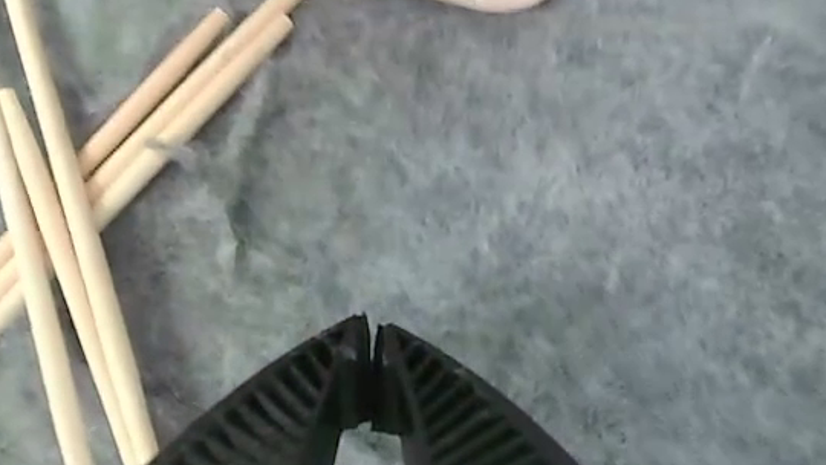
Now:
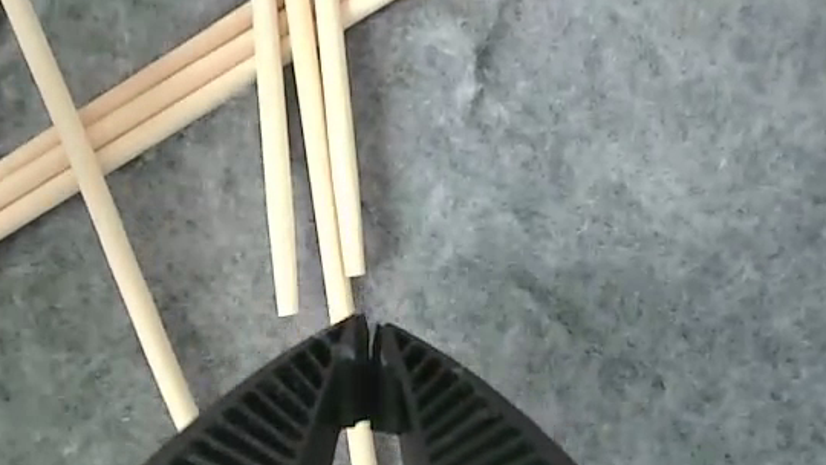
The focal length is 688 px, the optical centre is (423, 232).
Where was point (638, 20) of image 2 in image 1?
[375, 137]
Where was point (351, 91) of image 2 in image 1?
[125, 280]
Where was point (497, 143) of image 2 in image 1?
[270, 290]
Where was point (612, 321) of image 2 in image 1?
hidden
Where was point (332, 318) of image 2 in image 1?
out of view
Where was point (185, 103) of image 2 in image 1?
out of view
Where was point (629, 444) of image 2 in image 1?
out of view
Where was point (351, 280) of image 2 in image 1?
out of view
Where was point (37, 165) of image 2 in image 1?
out of view
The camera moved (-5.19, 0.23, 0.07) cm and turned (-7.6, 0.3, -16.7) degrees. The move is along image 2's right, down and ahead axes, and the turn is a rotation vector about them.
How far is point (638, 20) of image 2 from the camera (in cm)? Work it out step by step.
Same point in image 1: (375, 137)
Lens distortion: small
Corrected for the turn = (375, 137) rotated by (7.6, -0.3, 16.7) degrees = (414, 32)
Disparity in x = 414 - 638 = -224 px
Pixels from centre = 414 - 423 = -9 px
Depth = (focal length · move right - pixels from centre · move ahead) / disparity = (688 · (-5.19) - (-9) · 0.07) / (-224) = (-3570.72 - (-0.63)) / (-224) = -3570.09 / (-224) = 15.9 cm
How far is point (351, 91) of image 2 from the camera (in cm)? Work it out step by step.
Same point in image 1: (125, 280)
Lens distortion: small
Corrected for the turn = (125, 280) rotated by (7.6, -0.3, 16.7) degrees = (130, 101)
Disparity in x = 130 - 351 = -221 px
Pixels from centre = 130 - 423 = -293 px
Depth = (focal length · move right - pixels from centre · move ahead) / disparity = (688 · (-5.19) - (-293) · 0.07) / (-221) = (-3570.72 - (-20.51)) / (-221) = -3550.21 / (-221) = 16.1 cm
